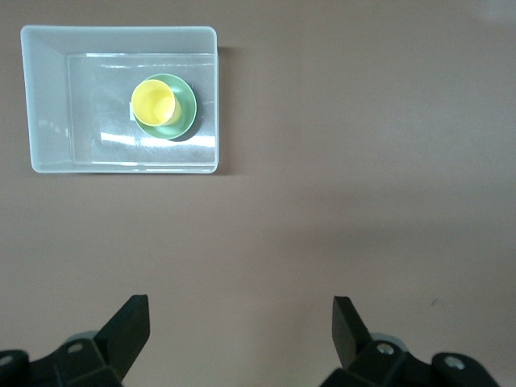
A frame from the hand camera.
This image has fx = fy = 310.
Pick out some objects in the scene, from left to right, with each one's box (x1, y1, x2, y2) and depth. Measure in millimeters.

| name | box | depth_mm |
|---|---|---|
| clear plastic bin | [21, 26, 218, 173] | 613 |
| yellow cup | [131, 79, 181, 127] | 572 |
| green plate | [135, 73, 197, 139] | 573 |

